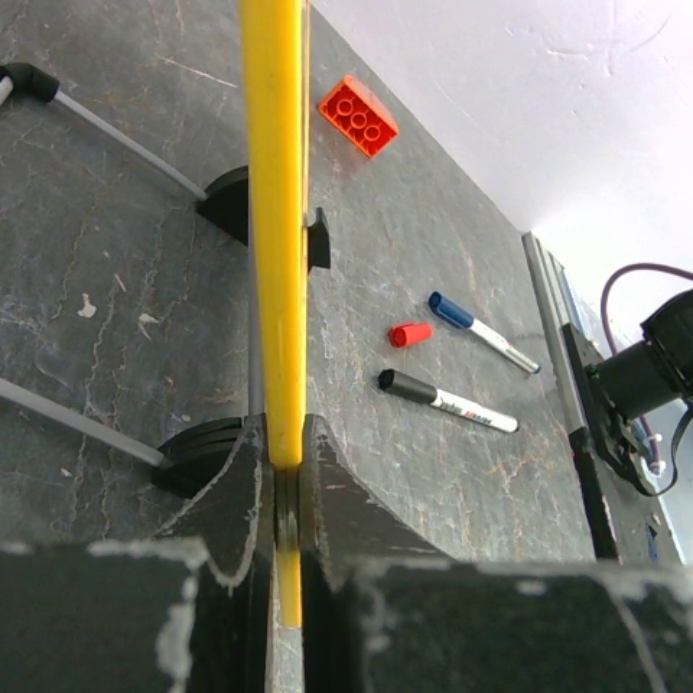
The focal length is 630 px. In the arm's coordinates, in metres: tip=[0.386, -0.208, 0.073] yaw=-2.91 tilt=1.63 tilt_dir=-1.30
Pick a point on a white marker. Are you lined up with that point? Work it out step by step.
White marker: pixel (397, 383)
Where the gripper would land if it went straight down: (147, 535)
Error right in the picture ≈ 0.125 m
Error up in the picture ≈ 0.127 m
Picture right, in the arm's axes = (cos(yaw), sin(yaw)) = (cos(-2.91), sin(-2.91)) = (-0.973, -0.230)
Picture up, in the arm's axes = (-sin(yaw), cos(yaw)) = (0.230, -0.973)
Move = error right × picture right + error up × picture up = 0.125 × (-0.973, -0.230) + 0.127 × (0.230, -0.973) = (-0.092, -0.152) m
Goal = tip + move = (0.386, -0.208) + (-0.092, -0.152) = (0.294, -0.360) m
Length of the move = √((-0.092)² + (-0.152)²) = 0.178 m
Lined up (within 0.02 m)? 0.178 ≥ 0.02, so no
